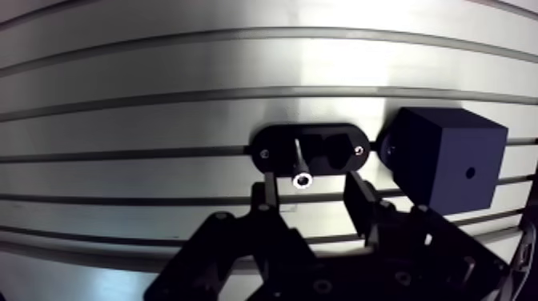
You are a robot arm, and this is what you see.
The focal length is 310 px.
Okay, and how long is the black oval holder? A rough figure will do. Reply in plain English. around 4in
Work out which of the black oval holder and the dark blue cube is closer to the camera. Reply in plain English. It looks like the dark blue cube is nearer.
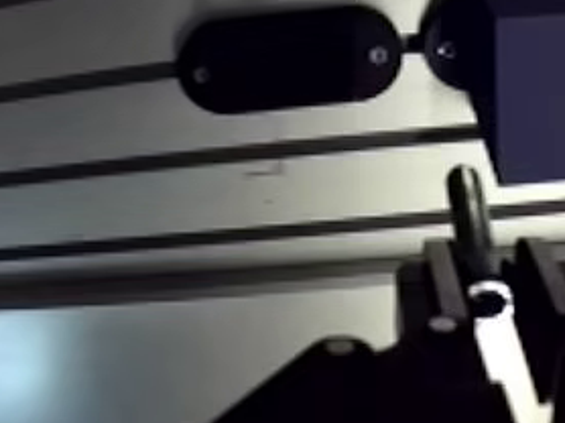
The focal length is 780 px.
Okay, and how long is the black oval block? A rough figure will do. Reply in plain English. around 4in
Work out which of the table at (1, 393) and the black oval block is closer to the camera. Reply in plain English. It looks like the black oval block is nearer.
